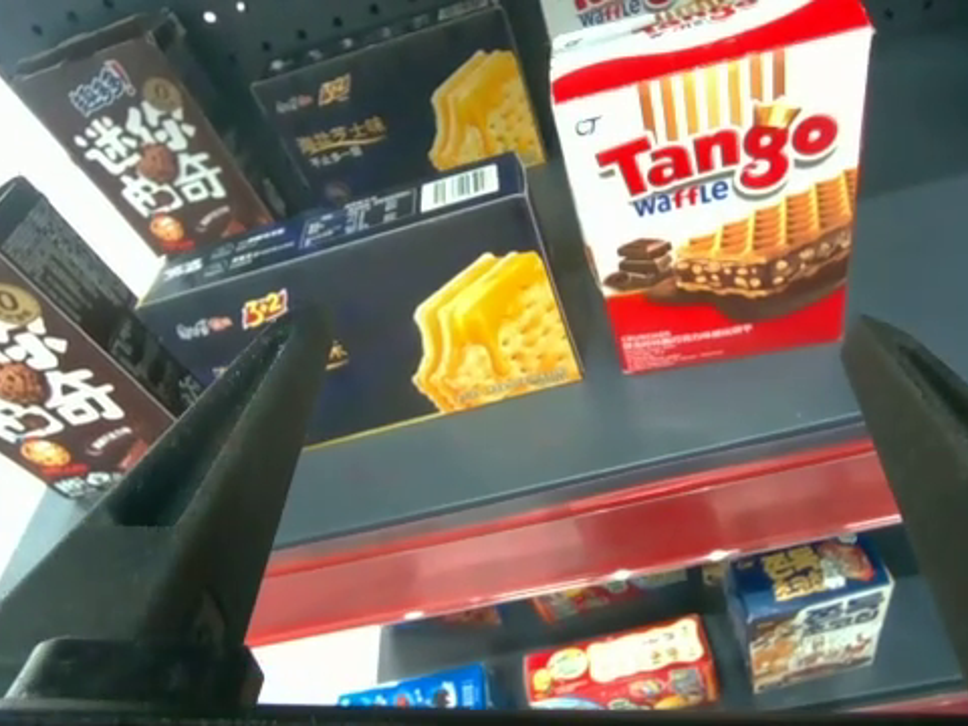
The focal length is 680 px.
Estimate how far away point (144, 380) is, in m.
0.304
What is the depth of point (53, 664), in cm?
6.3
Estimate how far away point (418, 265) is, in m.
0.258
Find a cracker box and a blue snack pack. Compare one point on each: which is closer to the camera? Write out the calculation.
Cracker box: pixel (710, 91), depth ≈ 20.9 cm
Blue snack pack: pixel (450, 688), depth ≈ 55.6 cm
Compare the depths: 20.9 < 55.6
Closer: cracker box
